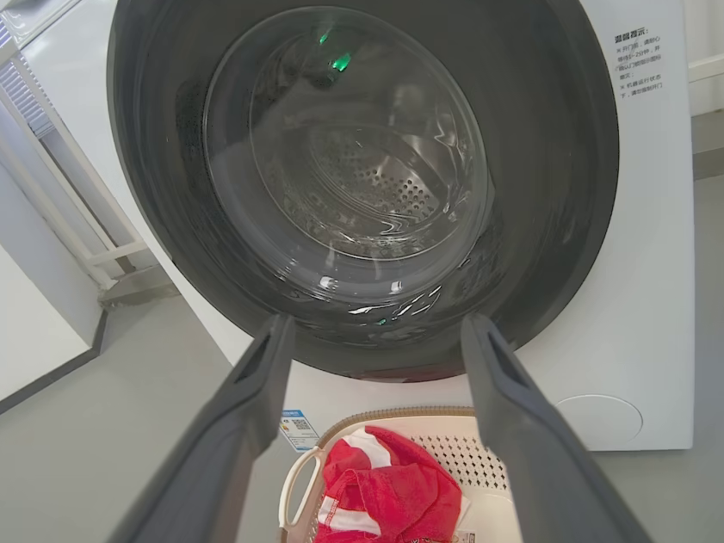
What depth would a depth sensor at the camera report for point (511, 152)? Tell me briefly.
Answer: Seen from the camera, point (511, 152) lies at a depth of 29.9 cm.
Give the depth of point (399, 291) relative to the camera. Tell me briefly.
Answer: Measured from the camera, point (399, 291) is 43.1 cm away.
Estimate, in the real 3D scene, the distance from point (399, 291) to point (52, 396). Tell me briefly.
Answer: The vector from point (399, 291) to point (52, 396) has a length of 136.8 cm.
